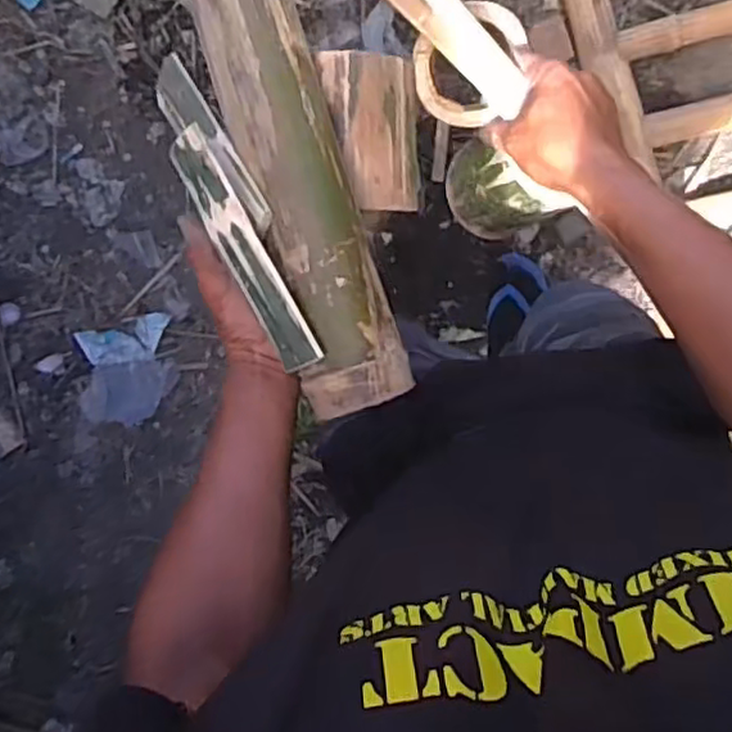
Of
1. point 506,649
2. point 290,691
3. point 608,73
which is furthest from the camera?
point 608,73

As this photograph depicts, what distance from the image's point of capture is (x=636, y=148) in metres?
1.32

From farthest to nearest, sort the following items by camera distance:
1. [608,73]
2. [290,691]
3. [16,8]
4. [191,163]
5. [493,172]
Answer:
1. [16,8]
2. [608,73]
3. [493,172]
4. [191,163]
5. [290,691]

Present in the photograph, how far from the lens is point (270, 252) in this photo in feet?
1.68

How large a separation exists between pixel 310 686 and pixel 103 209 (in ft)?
4.69

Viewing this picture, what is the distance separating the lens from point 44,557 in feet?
4.98

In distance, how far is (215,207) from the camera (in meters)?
0.50

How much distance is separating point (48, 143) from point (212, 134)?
118.2cm

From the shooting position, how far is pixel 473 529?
1.213 feet

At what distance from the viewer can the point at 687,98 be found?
1.40 metres

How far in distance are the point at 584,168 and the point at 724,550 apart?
27.3 cm

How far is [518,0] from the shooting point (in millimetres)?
1396

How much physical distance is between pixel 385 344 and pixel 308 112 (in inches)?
6.33

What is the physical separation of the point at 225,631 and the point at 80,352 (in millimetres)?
1224

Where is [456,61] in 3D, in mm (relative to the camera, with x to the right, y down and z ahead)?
(64, -214, 543)

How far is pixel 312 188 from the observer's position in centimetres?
50.9

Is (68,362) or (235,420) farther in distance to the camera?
(68,362)

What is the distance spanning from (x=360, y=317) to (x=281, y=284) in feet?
0.18

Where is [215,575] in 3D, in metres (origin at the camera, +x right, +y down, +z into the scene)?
(-0.087, 0.122, 0.454)

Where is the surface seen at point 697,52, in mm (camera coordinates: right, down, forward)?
(600, -568, 1382)

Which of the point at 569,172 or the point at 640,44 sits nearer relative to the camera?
the point at 569,172

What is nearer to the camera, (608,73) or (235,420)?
(235,420)

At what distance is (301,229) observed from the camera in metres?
0.51
